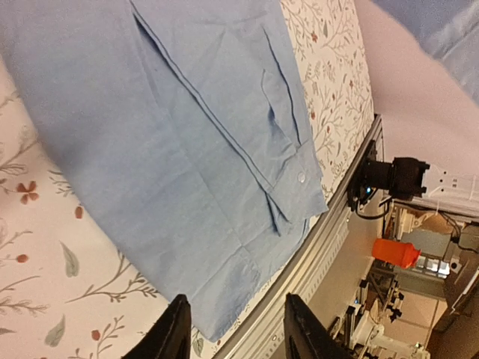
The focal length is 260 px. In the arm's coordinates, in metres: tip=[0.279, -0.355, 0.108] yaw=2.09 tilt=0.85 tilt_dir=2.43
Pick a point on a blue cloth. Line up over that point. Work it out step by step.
Blue cloth: pixel (165, 105)
Going straight down, the gripper lands at: (128, 232)
Error right in the image ≈ 0.035 m
Error up in the image ≈ 0.086 m
Image right, in the arm's axes = (cos(yaw), sin(yaw)) = (cos(2.09), sin(2.09)) = (-0.496, 0.868)
Image up, in the arm's axes = (-sin(yaw), cos(yaw)) = (-0.868, -0.496)
Move = error right · image right + error up · image up = 0.035 · (-0.496, 0.868) + 0.086 · (-0.868, -0.496) = (-0.092, -0.012) m
Goal = tip + move = (0.279, -0.355) + (-0.092, -0.012) = (0.187, -0.367) m
Length of the move = √((-0.092)² + (-0.012)²) = 0.093 m
Lined up to begin with (within 0.02 m)? 0.093 ≥ 0.02, so no
